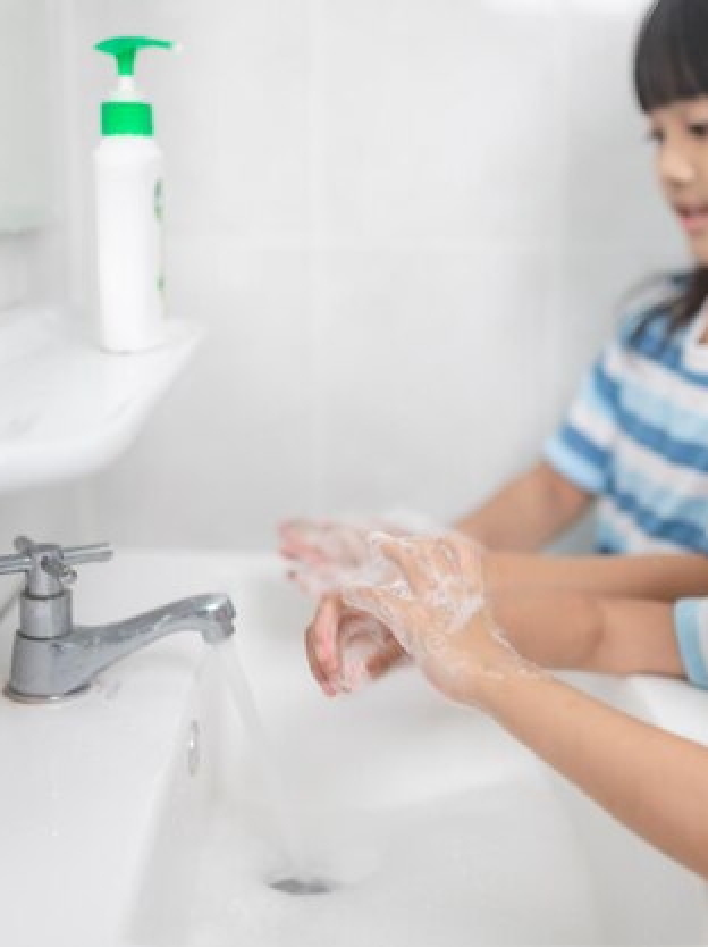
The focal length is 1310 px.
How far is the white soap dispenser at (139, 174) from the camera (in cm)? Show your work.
Edge pixels: (135, 35), (129, 353)
True span ≈ 23.0 cm
Span in pixels = √((135 - 129)² + (353 - 35)²) = 318 px
Depth = focal length × true span / span in pixels = 1310 × 23.0 / 318 = 94.7 cm
